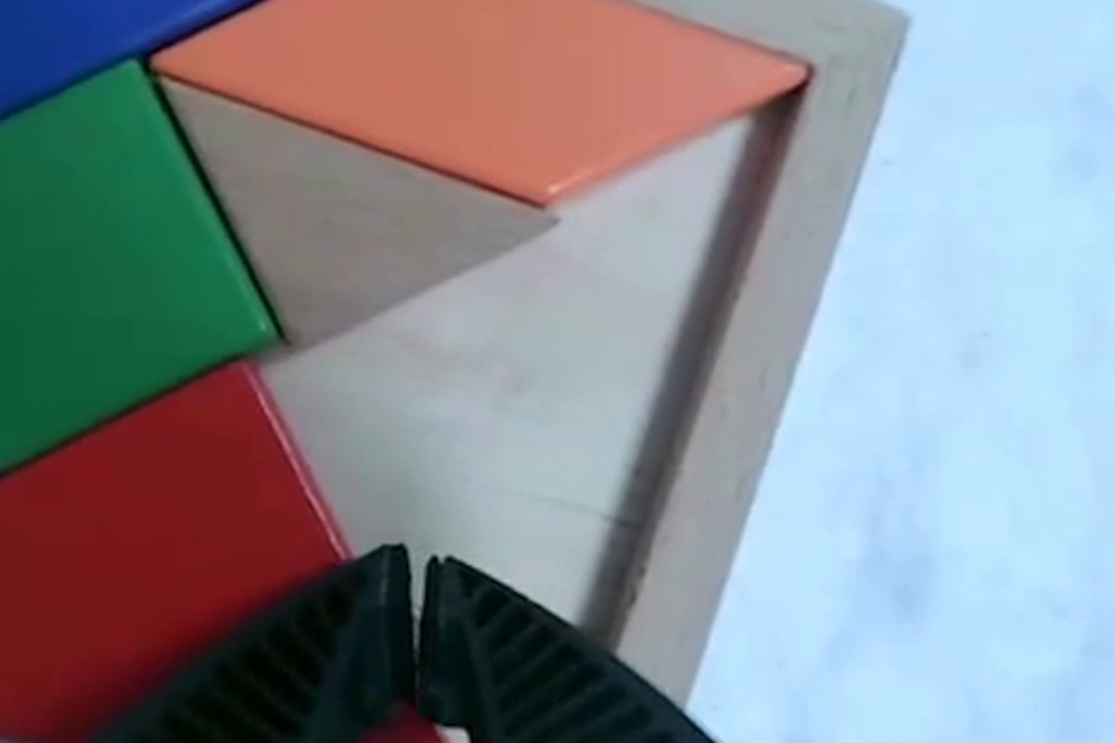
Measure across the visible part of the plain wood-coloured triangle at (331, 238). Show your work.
True size ≈ 2.8 cm
Endpoints: (292, 349), (363, 148)
Apparent size = √((363 − 292)² + (349 − 148)²) = 213 px
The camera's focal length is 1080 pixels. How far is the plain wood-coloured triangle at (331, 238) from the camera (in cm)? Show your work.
Distance = focal length × true size / apparent size = 1080 × 2.8 / 213 = 14.2 cm
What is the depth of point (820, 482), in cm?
14.8
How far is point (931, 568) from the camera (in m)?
0.149
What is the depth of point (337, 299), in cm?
14.0
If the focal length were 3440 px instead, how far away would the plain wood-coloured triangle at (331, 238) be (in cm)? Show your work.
Distance = focal length × true size / apparent size = 3440 × 2.8 / 213 = 45.2 cm
